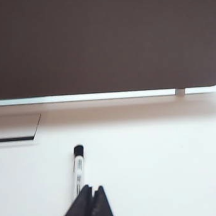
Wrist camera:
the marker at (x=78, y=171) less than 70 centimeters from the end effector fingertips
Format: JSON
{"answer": true}
